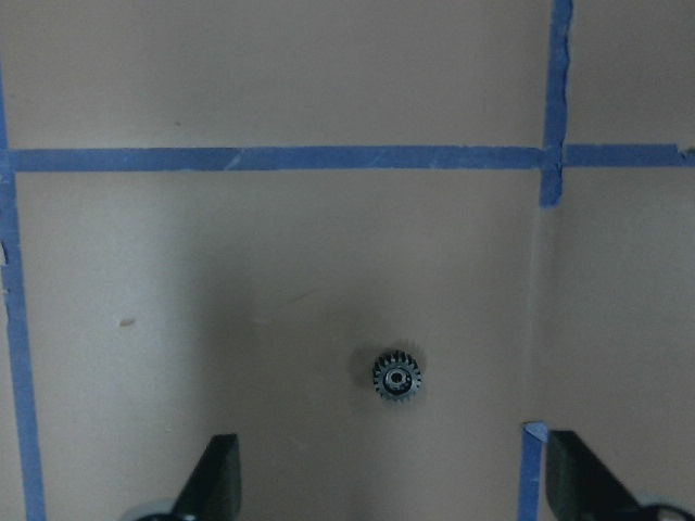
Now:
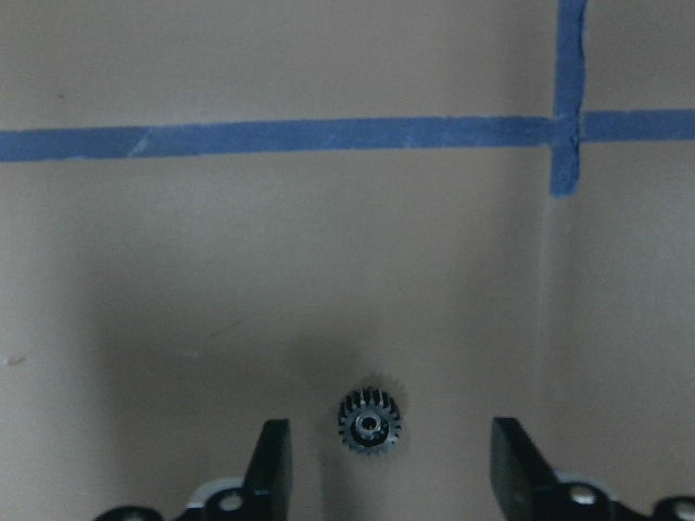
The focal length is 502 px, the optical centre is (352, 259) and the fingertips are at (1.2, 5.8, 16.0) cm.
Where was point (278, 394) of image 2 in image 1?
[327, 353]
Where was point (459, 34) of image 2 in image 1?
[473, 84]
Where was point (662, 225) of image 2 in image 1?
[626, 230]
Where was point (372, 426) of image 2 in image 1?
[398, 379]
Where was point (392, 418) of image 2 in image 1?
[415, 373]
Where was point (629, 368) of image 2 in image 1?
[600, 343]
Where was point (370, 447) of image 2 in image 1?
[397, 395]
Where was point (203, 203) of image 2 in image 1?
[278, 206]
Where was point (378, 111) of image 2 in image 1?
[412, 140]
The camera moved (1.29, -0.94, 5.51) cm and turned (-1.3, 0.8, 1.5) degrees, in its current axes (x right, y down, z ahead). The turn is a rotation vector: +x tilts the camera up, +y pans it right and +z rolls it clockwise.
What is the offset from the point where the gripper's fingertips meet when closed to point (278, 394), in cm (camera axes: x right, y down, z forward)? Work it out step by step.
Match in image 1: (327, 353)
Lens distortion: small
Without the rotation = (327, 353) rotated by (1.3, -0.8, -1.5) degrees = (322, 342)
Disparity in y = 342 − 394 = -52 px
Pixels from centre = 342 − 259 = 83 px
Depth = (focal length × move down − pixels from centre × move ahead) ÷ disparity = (502 × (-0.94) − 83 × 5.51) ÷ (-52) = (-471.88 − 457.33) ÷ (-52) = -929.21 ÷ (-52) = 17.9 cm
Right of the camera = (x − centre x) × depth ÷ focal length = (278 − 352) × 17.9 ÷ 502 = -2.6 cm
Down from the camera = (y − centre y) × depth ÷ focal length = (394 − 259) × 17.9 ÷ 502 = 4.8 cm
Offset = (right, down, depth) − fingertips = (-2.6, 4.8, 17.9) − (1.2, 5.8, 16.0) = (-3.8, -1.0, 1.9) cm
Would closing now pinch that exact spot? no
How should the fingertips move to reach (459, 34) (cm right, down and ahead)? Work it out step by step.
Match in image 1: (473, 84)
Lens distortion: small
Without the rotation = (473, 84) rotated by (1.3, -0.8, -1.5) degrees = (462, 69)
Disparity in y = 69 − 34 = 35 px
Pixels from centre = 69 − 259 = -190 px
Depth = (focal length × move down − pixels from centre × move ahead) ÷ disparity = (502 × (-0.94) − (-190) × 5.51) ÷ 35 = (-471.88 − (-1046.9)) ÷ 35 = 575.02 ÷ 35 = 16.4 cm
Right of the camera = (x − centre x) × depth ÷ focal length = (459 − 352) × 16.4 ÷ 502 = 3.5 cm
Down from the camera = (y − centre y) × depth ÷ focal length = (34 − 259) × 16.4 ÷ 502 = -7.4 cm
Offset = (right, down, depth) − fingertips = (3.5, -7.4, 16.4) − (1.2, 5.8, 16.0) = (2.3, -13.2, 0.4) cm
Would closing now pinch that exact spot? no
